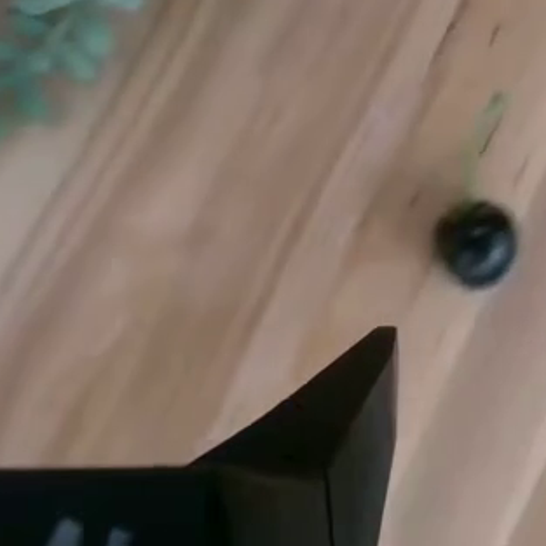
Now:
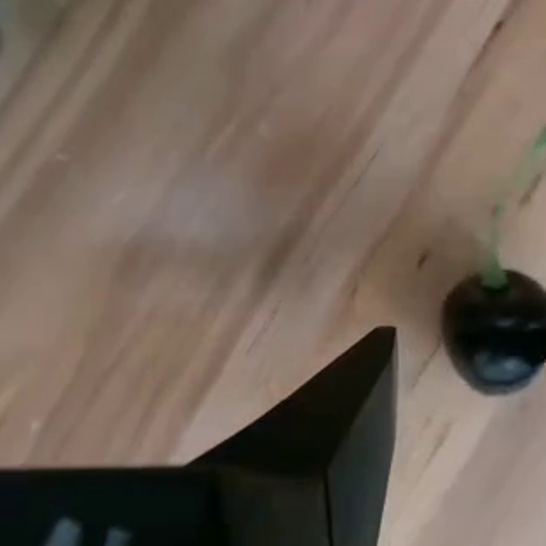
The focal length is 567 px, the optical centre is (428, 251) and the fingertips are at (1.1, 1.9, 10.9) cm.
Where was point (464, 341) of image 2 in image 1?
[449, 254]
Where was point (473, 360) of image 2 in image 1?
[457, 265]
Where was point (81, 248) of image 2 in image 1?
[156, 224]
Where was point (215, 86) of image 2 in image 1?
[250, 90]
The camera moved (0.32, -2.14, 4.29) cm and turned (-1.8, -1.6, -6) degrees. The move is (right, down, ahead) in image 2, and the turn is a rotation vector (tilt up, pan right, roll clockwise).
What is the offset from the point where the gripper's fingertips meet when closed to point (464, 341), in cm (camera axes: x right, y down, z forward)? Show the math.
In image 1: (449, 254)
Lens distortion: small
With the camera's turn undone = (449, 254) rotated by (1.8, 1.6, 6) degrees = (465, 239)
Shift in y = 239 - 341 = -102 px
Pixels from centre = 239 - 251 = -12 px
Depth = (focal length × move down - pixels from centre × move ahead) / shift = (567 × (-2.14) - (-12) × 4.29) / (-102) = (-1213.38 - (-51.48)) / (-102) = -1161.9 / (-102) = 11.4 cm
Right of the camera = (x - centre x) × depth / focal length = (464 - 428) × 11.4 / 567 = 0.7 cm
Down from the camera = (y - centre y) × depth / focal length = (341 - 251) × 11.4 / 567 = 1.8 cm
Offset = (right, down, depth) - fingertips = (0.7, 1.8, 11.4) - (1.1, 1.9, 10.9) = (-0.4, -0.1, 0.5) cm
Between the fingers? yes
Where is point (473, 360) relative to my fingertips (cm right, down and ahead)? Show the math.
In image 1: (457, 265)
Lens distortion: small
With the camera's turn undone = (457, 265) rotated by (1.8, 1.6, 6) degrees = (472, 251)
Shift in y = 251 - 360 = -109 px
Pixels from centre = 251 - 251 = 0 px
Depth = (focal length × move down - pixels from centre × move ahead) / shift = (567 × (-2.14) - 0 × 4.29) / (-109) = (-1213.38 - 0) / (-109) = -1213.38 / (-109) = 11.1 cm
Right of the camera = (x - centre x) × depth / focal length = (473 - 428) × 11.1 / 567 = 0.9 cm
Down from the camera = (y - centre y) × depth / focal length = (360 - 251) × 11.1 / 567 = 2.1 cm
Offset = (right, down, depth) - fingertips = (0.9, 2.1, 11.1) - (1.1, 1.9, 10.9) = (-0.2, 0.2, 0.2) cm
Between the fingers? yes
